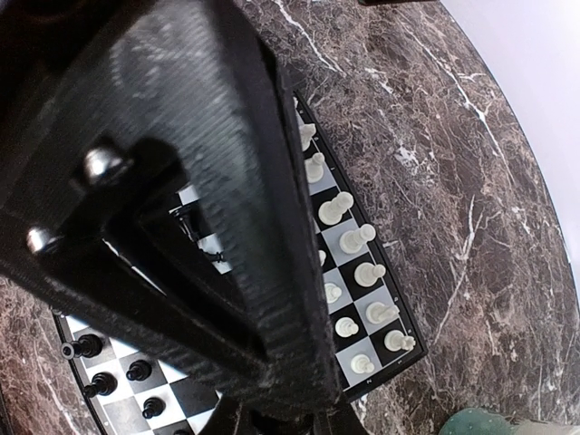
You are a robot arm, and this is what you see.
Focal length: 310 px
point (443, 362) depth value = 25.2 centimetres.
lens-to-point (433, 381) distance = 24.5 centimetres.
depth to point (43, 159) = 3.3 centimetres.
